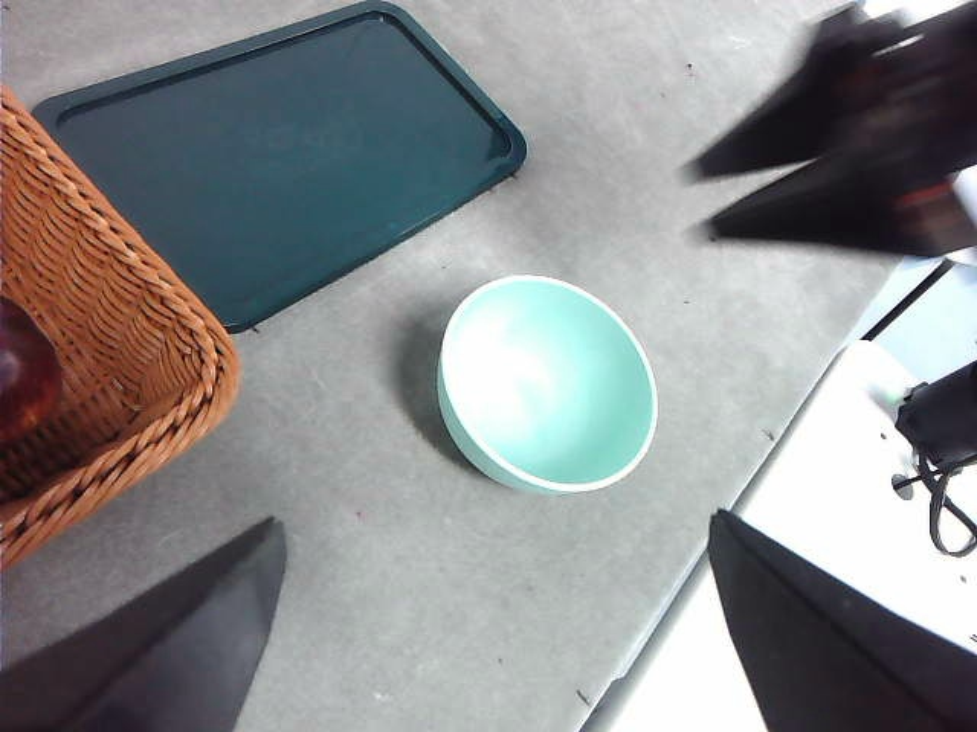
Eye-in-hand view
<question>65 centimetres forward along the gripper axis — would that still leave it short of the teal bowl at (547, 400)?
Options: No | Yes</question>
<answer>No</answer>
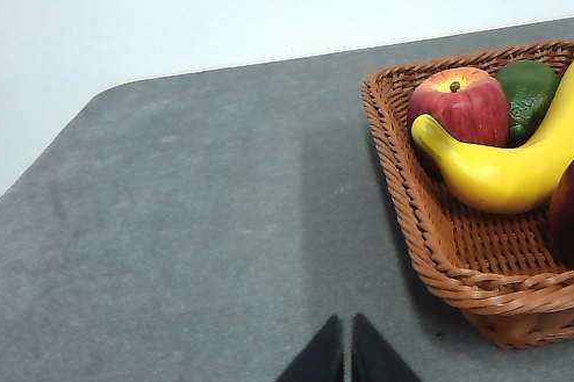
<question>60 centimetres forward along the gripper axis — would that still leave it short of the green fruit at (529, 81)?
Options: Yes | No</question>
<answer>No</answer>
